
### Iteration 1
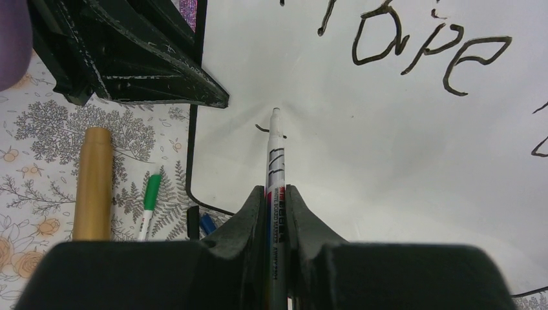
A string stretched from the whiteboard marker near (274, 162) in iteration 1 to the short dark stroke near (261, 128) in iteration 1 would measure 8 centimeters.

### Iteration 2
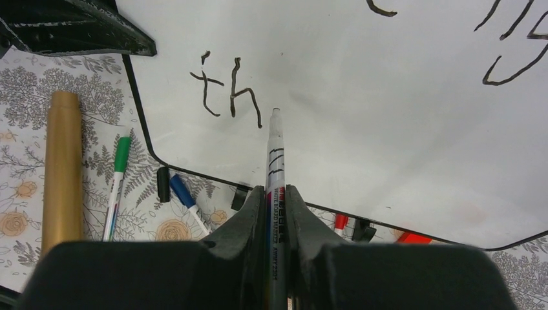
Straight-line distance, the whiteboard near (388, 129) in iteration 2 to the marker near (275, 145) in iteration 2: 11 centimeters.
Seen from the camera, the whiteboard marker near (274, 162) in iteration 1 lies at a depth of 15 centimeters.

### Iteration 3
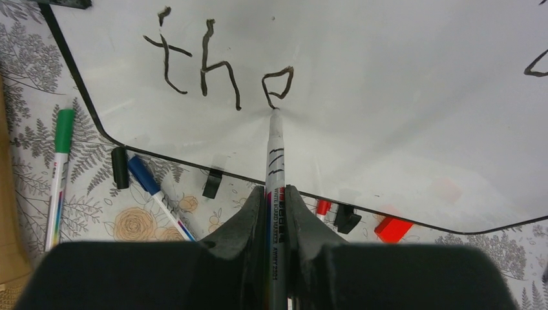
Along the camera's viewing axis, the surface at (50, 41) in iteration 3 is 27 centimeters out.
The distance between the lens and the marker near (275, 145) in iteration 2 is 15 centimeters.

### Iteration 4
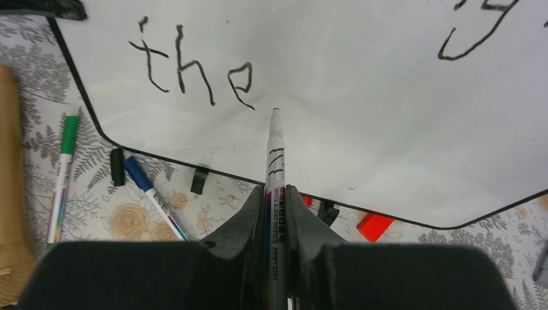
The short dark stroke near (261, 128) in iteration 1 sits 22 centimeters from the camera.
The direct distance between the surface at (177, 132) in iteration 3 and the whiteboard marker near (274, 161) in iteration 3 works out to 12 centimeters.

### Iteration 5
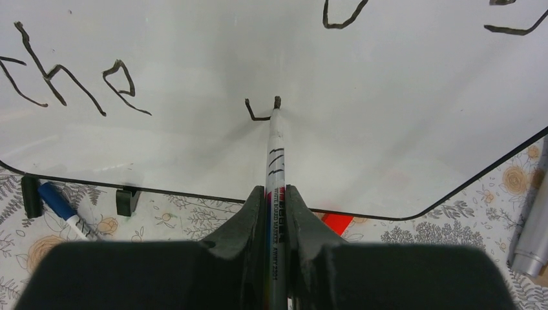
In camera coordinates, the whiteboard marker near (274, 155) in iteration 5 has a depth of 15 centimeters.
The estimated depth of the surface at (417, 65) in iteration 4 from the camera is 17 centimeters.
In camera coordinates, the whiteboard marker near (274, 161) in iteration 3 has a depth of 15 centimeters.
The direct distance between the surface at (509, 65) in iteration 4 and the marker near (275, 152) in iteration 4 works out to 14 centimeters.
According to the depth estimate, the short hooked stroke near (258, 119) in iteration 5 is 19 centimeters from the camera.
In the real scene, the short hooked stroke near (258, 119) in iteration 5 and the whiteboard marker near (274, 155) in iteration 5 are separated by 5 centimeters, point to point.
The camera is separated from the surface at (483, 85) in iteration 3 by 14 centimeters.
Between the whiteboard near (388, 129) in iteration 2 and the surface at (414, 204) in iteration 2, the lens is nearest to the whiteboard near (388, 129) in iteration 2.
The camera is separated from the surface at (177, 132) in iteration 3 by 23 centimeters.
